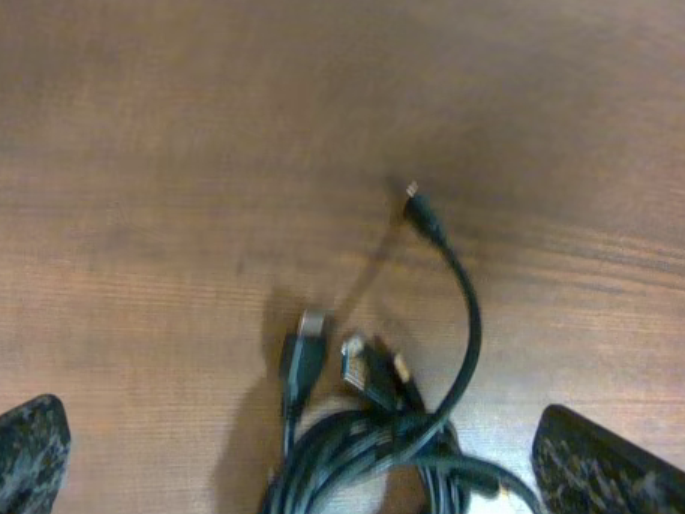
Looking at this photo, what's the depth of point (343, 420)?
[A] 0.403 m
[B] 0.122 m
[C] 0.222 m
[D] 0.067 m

C

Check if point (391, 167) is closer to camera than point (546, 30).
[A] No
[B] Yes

B

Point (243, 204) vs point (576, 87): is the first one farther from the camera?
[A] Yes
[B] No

B

